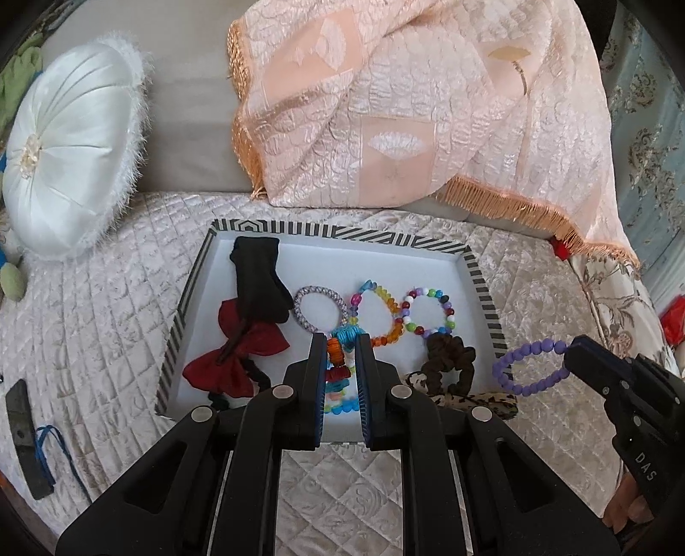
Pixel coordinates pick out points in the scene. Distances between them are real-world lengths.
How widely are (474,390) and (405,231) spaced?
23.9cm

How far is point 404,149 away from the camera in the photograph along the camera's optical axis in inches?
12.21

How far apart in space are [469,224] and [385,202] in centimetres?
16.9

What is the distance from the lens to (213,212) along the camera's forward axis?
0.36 m

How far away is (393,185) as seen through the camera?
34.7cm

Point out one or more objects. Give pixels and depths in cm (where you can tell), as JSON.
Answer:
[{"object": "silver bracelet", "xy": [319, 309]}, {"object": "rainbow bead bracelet", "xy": [381, 316]}, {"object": "peach fringed throw", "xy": [406, 107], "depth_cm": 28.3}, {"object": "leopard-print hair tie", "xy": [471, 400]}, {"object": "purple bead bracelet", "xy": [531, 365]}, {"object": "black strip", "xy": [25, 432]}]

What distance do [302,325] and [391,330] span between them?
9.2 centimetres

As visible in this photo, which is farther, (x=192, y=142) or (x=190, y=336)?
(x=192, y=142)

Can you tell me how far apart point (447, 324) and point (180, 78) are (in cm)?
50.7

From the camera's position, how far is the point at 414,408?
0.07 meters

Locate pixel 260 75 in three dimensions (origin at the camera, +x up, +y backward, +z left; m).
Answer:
(0.256, -0.246, 0.098)

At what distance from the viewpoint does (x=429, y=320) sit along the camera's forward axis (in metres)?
0.28

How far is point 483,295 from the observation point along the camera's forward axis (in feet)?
0.93

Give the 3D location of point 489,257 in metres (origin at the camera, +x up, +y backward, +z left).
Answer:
(0.036, -0.370, -0.240)

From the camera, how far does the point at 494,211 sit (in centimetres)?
37.2

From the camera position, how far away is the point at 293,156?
0.32 meters

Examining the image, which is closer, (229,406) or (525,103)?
(229,406)

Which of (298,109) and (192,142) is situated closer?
(298,109)
